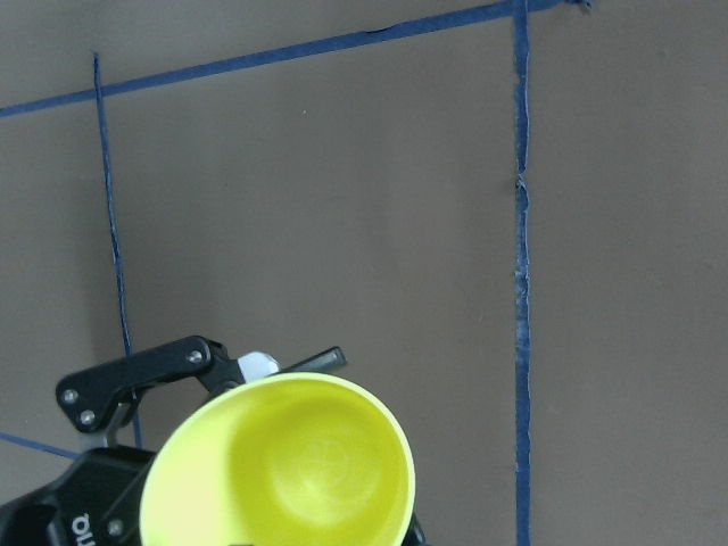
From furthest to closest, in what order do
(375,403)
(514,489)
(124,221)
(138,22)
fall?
(124,221) → (138,22) → (514,489) → (375,403)

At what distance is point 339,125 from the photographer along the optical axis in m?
0.399

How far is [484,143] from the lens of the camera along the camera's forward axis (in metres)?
0.354

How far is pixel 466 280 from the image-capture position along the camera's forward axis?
1.224 feet

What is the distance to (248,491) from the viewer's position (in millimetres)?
189

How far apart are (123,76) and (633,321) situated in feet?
1.560

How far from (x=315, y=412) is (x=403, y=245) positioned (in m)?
0.216

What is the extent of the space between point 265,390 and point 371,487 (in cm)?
5.5

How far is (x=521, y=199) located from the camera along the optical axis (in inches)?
13.71

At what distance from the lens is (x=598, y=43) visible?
31.5 centimetres

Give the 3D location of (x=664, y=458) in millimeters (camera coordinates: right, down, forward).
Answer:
(190, 119, 333)

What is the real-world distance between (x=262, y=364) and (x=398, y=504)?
70mm

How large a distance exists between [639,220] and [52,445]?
26.34 inches

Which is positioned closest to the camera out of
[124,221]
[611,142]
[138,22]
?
[611,142]

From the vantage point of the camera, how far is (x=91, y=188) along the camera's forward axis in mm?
532

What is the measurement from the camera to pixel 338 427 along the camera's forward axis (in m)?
0.195

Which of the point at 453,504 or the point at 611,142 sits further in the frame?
the point at 453,504

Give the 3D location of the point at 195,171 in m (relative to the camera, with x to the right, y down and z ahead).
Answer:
(-0.152, -0.089, 0.469)

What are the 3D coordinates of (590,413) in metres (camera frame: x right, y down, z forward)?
(0.150, 0.095, 0.349)

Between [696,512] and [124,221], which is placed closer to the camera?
[696,512]

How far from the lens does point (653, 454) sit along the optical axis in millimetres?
336

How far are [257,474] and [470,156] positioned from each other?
252mm

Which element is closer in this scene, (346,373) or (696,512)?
(696,512)
